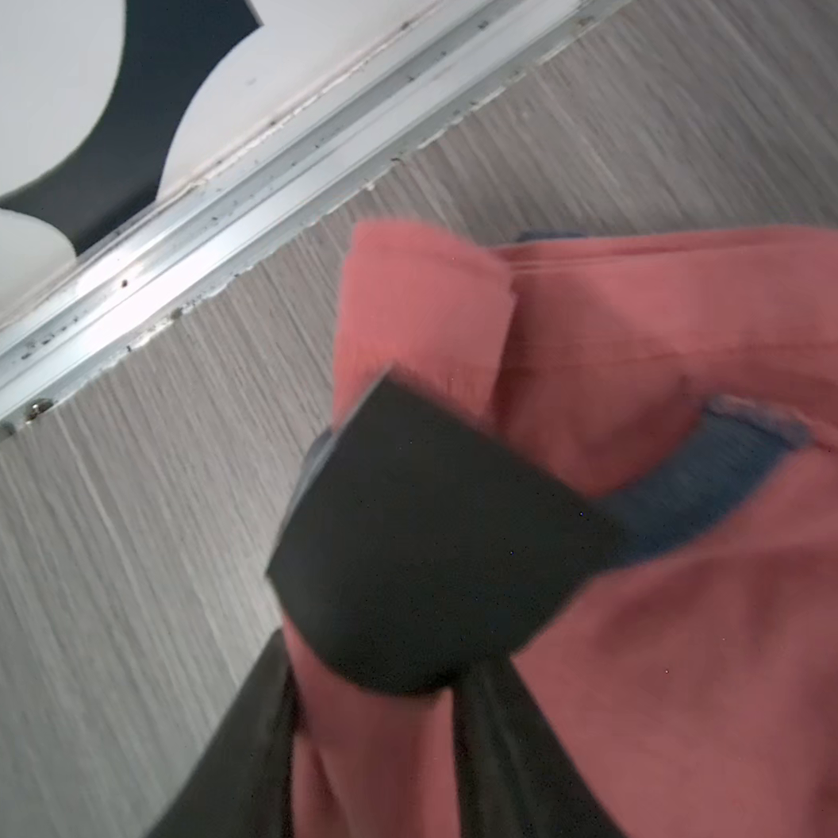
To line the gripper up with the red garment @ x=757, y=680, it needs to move 4 inches to the right.
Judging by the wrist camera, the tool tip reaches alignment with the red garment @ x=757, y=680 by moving down.
